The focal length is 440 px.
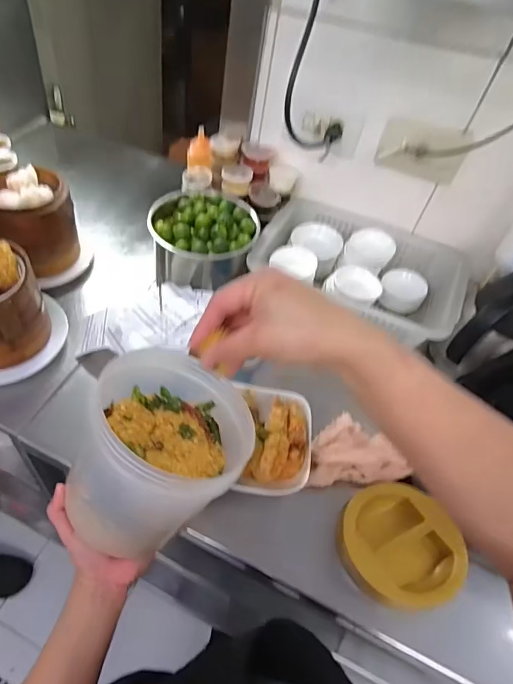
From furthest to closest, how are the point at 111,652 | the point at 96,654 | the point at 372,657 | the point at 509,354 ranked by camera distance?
the point at 111,652, the point at 372,657, the point at 509,354, the point at 96,654

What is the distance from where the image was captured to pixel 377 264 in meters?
0.791

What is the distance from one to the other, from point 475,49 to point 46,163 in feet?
3.196

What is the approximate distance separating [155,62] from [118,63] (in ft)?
0.740

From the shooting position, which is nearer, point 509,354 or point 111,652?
point 509,354

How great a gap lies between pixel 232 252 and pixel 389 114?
30.2 cm

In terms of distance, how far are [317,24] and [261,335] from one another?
56.1 cm

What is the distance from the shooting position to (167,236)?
2.233ft

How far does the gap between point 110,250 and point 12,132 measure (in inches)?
19.43

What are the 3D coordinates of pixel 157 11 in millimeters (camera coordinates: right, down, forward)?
(-381, -1192, 1697)

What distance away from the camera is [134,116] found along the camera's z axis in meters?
1.770

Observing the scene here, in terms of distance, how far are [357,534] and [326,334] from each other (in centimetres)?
32.2

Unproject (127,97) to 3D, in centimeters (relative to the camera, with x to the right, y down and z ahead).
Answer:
(-50.5, -90.8, 170.1)

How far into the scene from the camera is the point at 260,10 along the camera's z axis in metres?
0.680

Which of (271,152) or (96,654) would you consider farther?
(271,152)

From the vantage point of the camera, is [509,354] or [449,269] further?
[449,269]

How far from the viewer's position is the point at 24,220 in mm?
684

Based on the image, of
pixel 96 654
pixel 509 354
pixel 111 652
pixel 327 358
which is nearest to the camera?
pixel 327 358

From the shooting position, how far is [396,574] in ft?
1.629

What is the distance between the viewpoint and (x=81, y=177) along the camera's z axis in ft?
3.291

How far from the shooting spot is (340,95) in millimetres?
718

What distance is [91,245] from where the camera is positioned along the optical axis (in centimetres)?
82.7

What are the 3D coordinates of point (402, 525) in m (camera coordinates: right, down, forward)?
(0.168, 0.220, 0.524)
